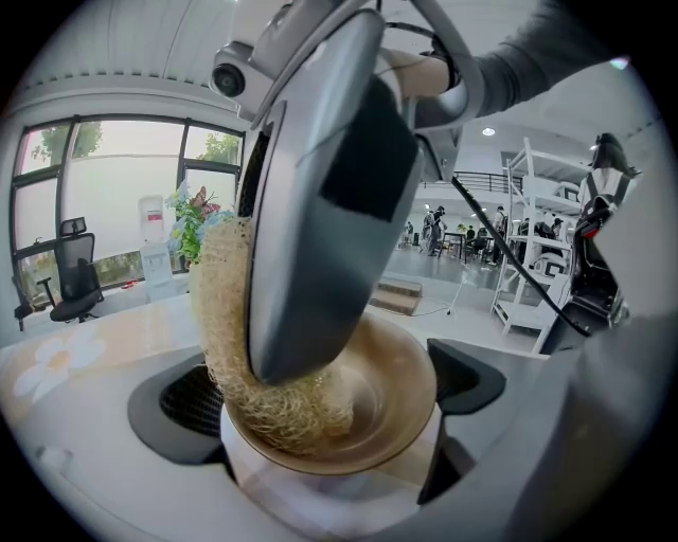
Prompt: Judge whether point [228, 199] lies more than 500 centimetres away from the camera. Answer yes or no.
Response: no

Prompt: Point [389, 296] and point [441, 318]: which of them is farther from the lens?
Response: point [389, 296]

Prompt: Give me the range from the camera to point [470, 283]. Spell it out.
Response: one hundred seventy-nine centimetres

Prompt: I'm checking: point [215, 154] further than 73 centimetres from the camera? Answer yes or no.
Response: yes

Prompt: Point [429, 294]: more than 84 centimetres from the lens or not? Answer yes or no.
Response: yes

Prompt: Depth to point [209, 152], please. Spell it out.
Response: one hundred sixty-two centimetres

